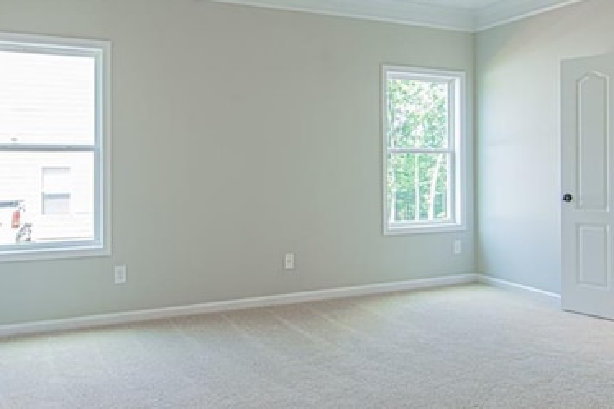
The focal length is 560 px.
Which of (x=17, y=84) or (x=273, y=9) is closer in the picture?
(x=17, y=84)

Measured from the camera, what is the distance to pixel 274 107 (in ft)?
16.5

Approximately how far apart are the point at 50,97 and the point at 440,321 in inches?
141

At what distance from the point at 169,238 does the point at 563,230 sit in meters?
3.44

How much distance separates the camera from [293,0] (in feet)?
16.5

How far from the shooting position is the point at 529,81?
18.1ft

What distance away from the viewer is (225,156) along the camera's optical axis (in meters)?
4.84

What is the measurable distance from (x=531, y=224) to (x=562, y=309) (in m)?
0.86

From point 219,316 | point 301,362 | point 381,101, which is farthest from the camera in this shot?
point 381,101

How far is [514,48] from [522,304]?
2.48 m

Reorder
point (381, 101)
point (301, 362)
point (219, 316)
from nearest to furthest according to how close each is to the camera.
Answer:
point (301, 362) < point (219, 316) < point (381, 101)

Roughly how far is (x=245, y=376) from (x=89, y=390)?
0.89 meters

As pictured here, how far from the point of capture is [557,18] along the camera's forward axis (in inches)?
205

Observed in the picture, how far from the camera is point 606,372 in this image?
3.64 meters

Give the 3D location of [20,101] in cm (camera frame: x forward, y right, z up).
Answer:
(412, -219, 79)

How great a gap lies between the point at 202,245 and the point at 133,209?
0.66 m

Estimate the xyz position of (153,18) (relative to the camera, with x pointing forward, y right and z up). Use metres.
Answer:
(4.47, -1.27, 1.53)

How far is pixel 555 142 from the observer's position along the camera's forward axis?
529 cm

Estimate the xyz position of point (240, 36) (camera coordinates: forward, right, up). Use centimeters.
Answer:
(485, -59, 148)

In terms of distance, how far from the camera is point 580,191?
16.4 feet

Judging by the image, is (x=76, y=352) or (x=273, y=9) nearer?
(x=76, y=352)

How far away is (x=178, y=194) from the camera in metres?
4.66

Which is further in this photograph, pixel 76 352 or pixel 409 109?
pixel 409 109
